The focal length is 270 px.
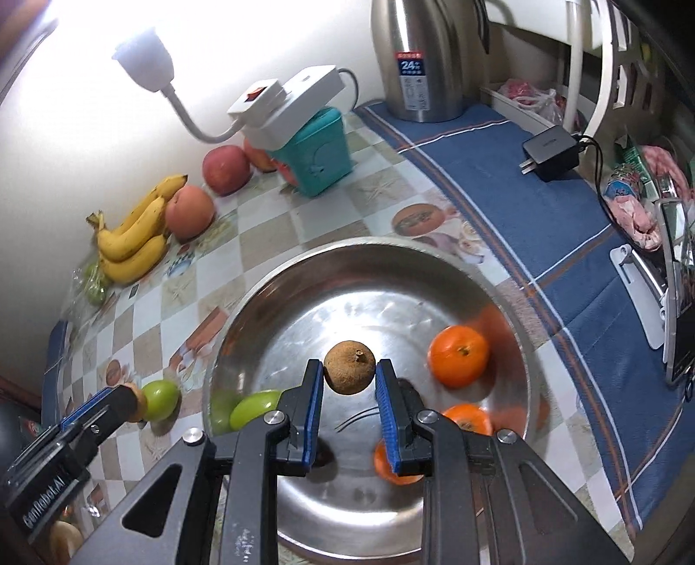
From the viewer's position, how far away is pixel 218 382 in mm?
187

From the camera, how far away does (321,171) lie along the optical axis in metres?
0.266

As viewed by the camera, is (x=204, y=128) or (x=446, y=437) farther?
(x=204, y=128)

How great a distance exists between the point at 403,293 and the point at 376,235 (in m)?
0.068

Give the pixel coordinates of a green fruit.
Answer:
[254,408]

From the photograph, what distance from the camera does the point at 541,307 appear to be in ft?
0.568

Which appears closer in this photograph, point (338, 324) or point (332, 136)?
point (338, 324)

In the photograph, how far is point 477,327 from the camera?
0.564 feet

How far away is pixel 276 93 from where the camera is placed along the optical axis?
6.98 inches

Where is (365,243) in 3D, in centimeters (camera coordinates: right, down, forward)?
(1.5, -4.3, 20.1)

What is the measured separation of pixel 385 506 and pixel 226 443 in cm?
13.9

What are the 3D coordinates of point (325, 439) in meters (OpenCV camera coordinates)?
(-0.015, 0.103, 0.175)

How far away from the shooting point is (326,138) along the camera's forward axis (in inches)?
9.41

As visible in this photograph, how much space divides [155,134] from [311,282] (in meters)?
0.387

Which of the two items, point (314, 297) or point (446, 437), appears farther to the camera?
point (314, 297)

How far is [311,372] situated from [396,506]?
127mm

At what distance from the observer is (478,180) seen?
246 mm

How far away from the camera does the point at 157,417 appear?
0.632ft
